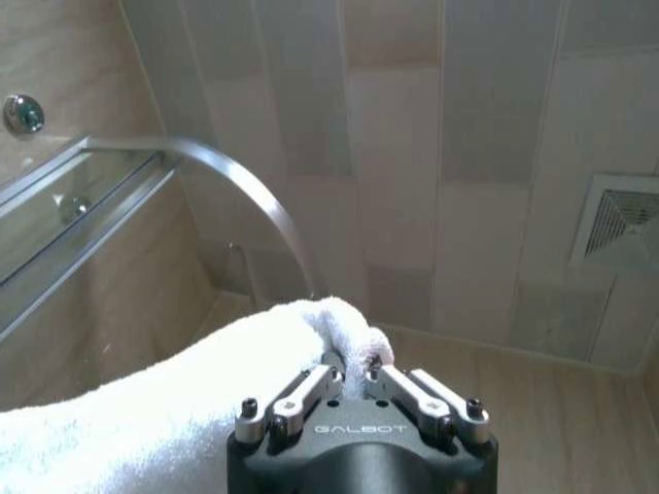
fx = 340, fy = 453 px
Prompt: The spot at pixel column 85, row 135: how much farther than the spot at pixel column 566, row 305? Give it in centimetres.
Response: 15.0

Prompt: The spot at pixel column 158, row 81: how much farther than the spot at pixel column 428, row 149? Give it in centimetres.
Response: 26.5

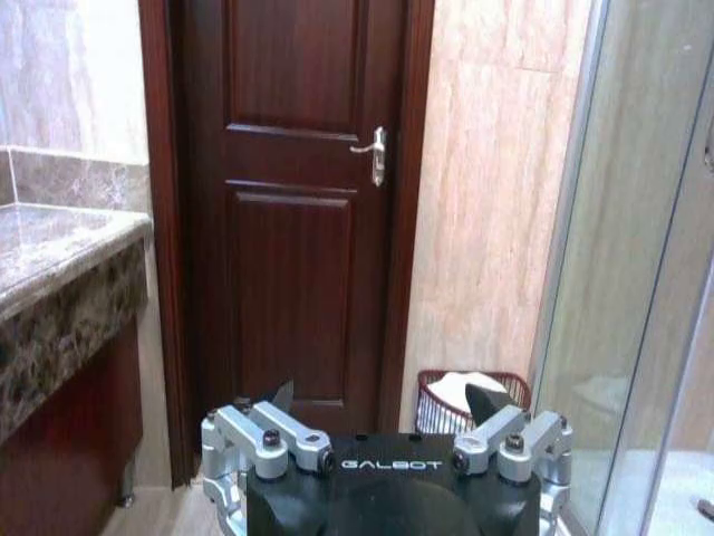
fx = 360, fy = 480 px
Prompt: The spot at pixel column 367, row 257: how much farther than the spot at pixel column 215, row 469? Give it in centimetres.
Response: 116.0

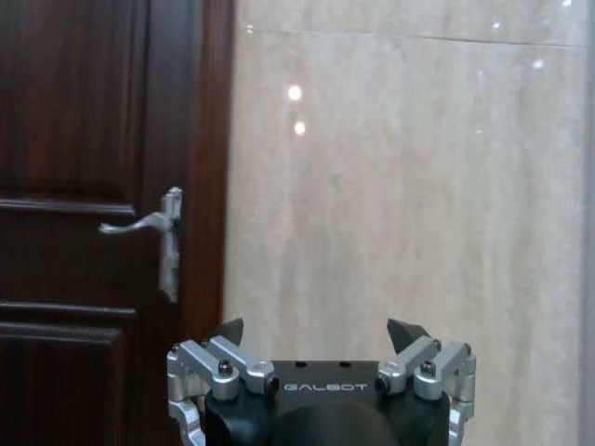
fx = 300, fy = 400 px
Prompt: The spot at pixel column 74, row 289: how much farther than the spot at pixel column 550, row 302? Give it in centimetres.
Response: 11.2

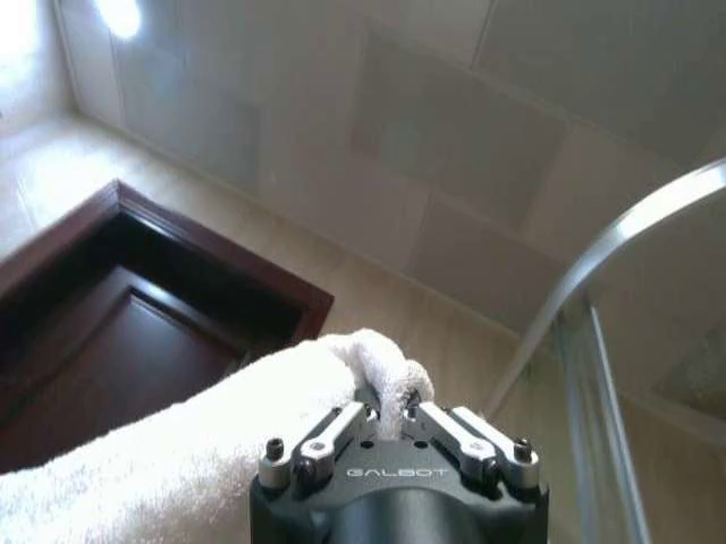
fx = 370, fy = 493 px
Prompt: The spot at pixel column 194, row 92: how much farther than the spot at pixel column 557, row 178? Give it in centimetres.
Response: 23.6

